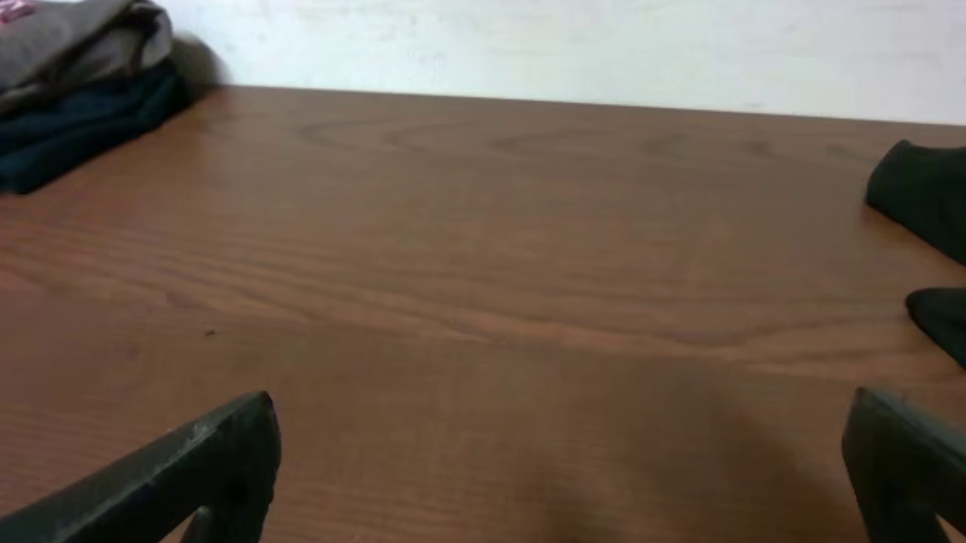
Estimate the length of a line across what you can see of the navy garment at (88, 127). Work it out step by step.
Real size ~ 5.3 cm
Edge pixels: (75, 92), (97, 152)
Apparent size = sqrt((97 - 75)**2 + (152 - 92)**2) = 64 px
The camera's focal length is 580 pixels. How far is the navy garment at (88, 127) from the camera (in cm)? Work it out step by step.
Depth = focal length * real size / apparent size = 580 * 5.3 / 64 = 48.0 cm
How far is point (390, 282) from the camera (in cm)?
36.6
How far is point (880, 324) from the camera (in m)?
0.33
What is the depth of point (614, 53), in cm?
56.3
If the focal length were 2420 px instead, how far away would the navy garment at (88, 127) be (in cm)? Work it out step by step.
Depth = focal length * real size / apparent size = 2420 * 5.3 / 64 = 200.4 cm
